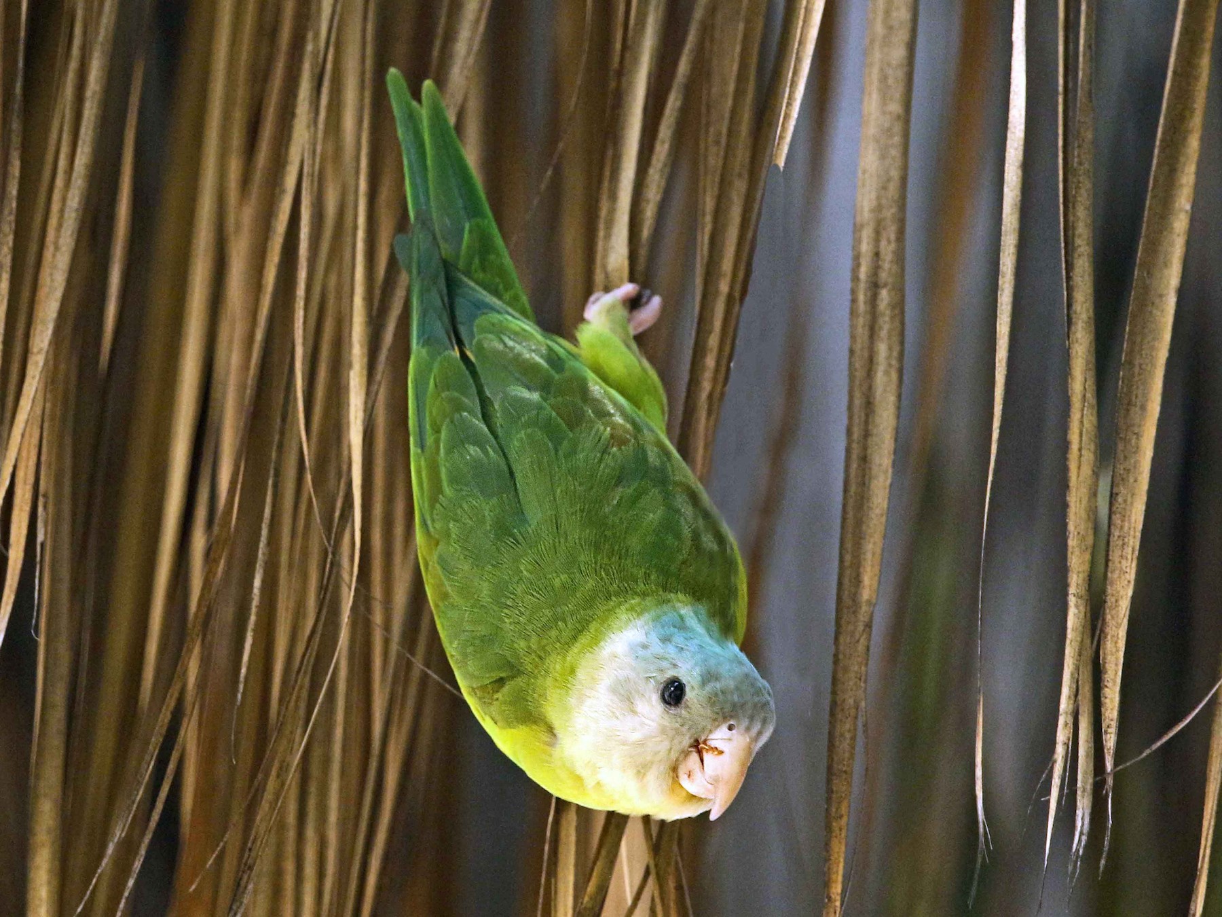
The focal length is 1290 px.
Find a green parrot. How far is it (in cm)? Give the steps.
Pixel: (565, 522)
Endpoints: (394, 70), (675, 816)
Span in the image = √((675 - 394)² + (816 - 70)²) = 797 px
Real span ≈ 20.0 cm
Depth = focal length · real span / span in the image = 1290 · 20.0 / 797 = 32.4 cm
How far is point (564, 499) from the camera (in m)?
0.322
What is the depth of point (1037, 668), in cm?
36.6
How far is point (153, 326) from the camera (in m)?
0.369
